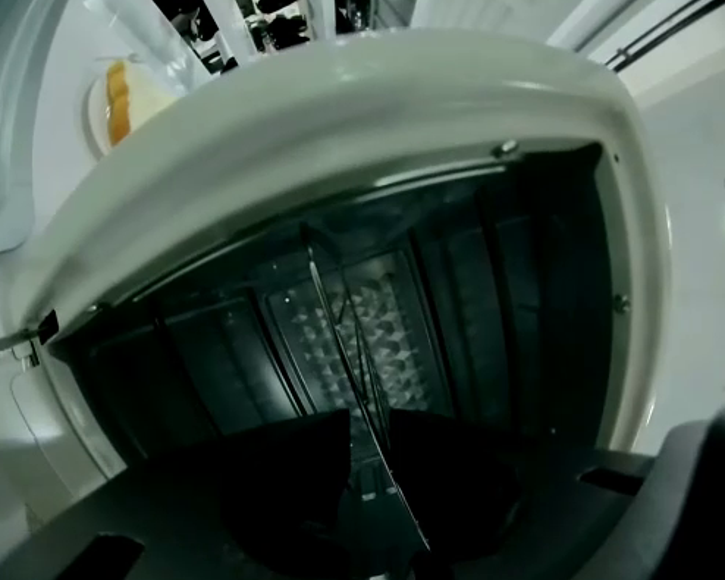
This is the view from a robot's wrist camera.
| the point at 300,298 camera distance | 11.0 inches |
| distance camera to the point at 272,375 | 11.6 inches |
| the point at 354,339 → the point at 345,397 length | 3.6 inches |
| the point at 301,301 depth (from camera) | 11.0 inches |
